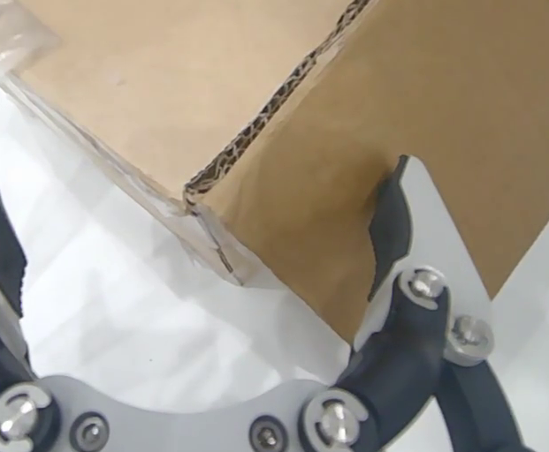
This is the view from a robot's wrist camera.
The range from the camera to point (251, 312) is 0.256 m.
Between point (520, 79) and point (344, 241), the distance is 0.079 m.
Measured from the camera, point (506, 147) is 0.152 m away.
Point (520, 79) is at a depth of 0.144 m.
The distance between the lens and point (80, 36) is 0.132 m.
